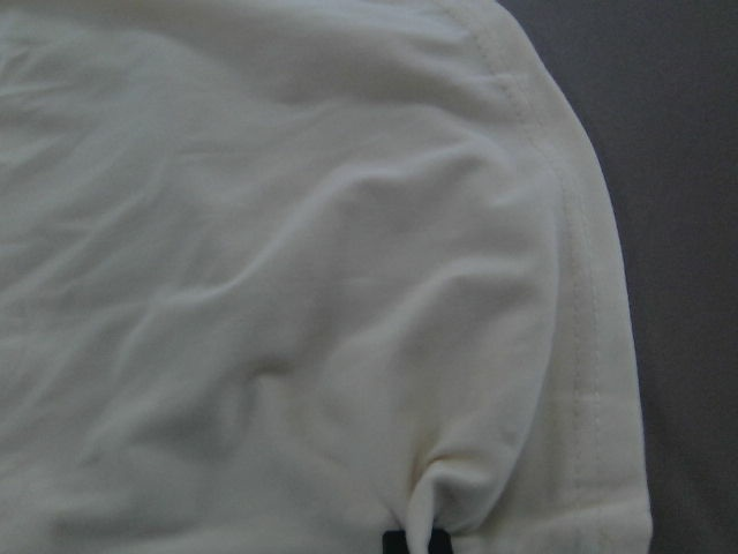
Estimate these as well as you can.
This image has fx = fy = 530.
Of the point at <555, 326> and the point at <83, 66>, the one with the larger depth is the point at <83, 66>.
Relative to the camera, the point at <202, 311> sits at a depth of 17.3 centimetres.
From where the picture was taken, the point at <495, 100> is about 19.5 centimetres away.
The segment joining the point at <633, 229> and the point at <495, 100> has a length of 6.7 centimetres.
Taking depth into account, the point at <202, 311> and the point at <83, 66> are 11.4 centimetres apart.
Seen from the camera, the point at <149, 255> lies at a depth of 18.3 centimetres.
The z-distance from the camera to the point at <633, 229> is 18.0 centimetres.
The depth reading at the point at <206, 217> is 18.6 centimetres.
